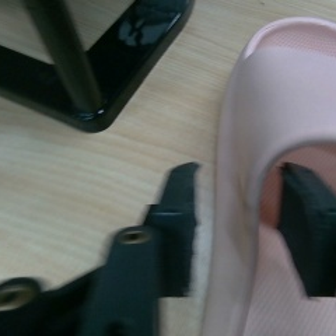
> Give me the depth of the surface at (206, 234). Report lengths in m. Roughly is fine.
0.15
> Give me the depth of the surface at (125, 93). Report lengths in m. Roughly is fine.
0.19
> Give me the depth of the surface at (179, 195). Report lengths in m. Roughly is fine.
0.08
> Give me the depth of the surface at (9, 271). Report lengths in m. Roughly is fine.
0.16
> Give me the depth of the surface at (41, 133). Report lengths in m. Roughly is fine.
0.19
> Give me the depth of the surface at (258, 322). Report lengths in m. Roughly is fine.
0.12
